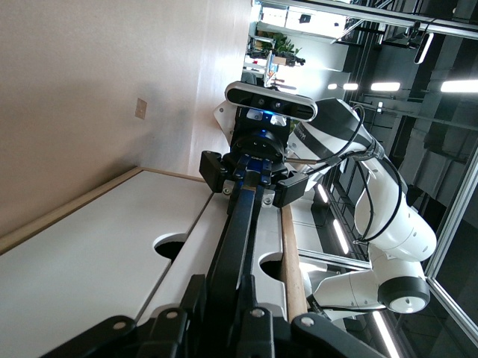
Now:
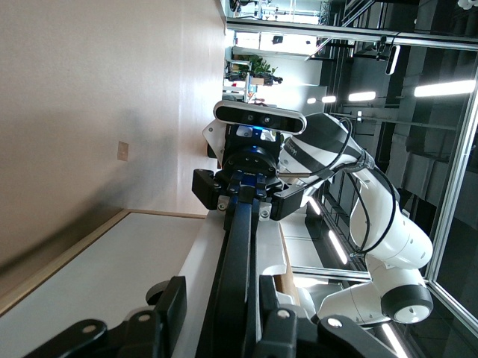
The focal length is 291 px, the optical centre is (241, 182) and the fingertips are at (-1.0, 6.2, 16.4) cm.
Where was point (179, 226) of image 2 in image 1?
[189, 187]
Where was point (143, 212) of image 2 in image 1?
[155, 171]
